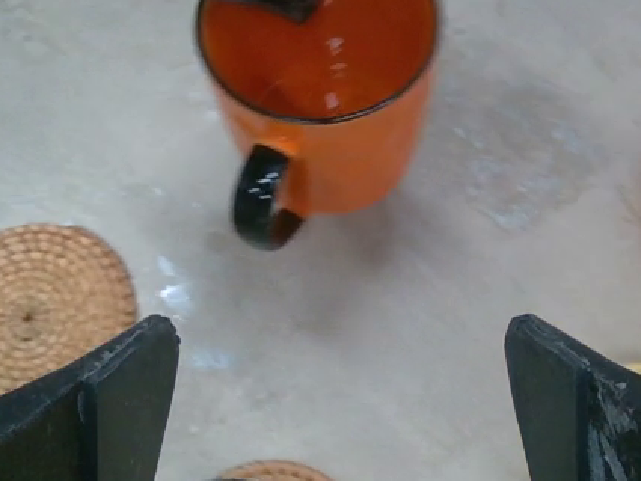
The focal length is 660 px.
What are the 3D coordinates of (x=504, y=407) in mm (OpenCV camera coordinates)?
(91, 83, 317)

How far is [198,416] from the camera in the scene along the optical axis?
0.320 m

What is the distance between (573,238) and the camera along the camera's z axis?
34.4cm

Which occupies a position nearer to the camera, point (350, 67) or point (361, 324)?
point (350, 67)

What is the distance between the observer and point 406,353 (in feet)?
1.074

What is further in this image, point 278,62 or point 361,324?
point 361,324

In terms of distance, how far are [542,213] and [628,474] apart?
0.282 m

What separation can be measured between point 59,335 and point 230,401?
9.2 centimetres

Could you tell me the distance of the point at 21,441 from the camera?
83mm

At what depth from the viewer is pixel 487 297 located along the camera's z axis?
13.20 inches

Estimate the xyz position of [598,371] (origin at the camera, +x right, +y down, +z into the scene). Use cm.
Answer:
(4.3, 2.0, 9.9)

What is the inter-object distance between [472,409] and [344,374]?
0.065 m

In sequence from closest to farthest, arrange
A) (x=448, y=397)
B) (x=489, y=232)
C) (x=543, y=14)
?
1. (x=448, y=397)
2. (x=489, y=232)
3. (x=543, y=14)

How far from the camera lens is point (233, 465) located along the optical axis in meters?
0.312

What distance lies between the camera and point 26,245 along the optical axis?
34.8cm

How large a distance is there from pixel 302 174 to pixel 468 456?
16.5 cm

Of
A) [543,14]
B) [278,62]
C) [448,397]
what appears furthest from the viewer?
[543,14]

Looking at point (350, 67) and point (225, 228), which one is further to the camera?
point (225, 228)

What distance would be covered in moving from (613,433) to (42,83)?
1.232 ft

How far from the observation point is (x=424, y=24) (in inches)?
9.63

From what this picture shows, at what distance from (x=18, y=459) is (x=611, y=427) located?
0.258ft

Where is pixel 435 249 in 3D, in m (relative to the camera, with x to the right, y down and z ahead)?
(0.061, 0.005, 0.345)

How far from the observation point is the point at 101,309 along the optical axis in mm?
335
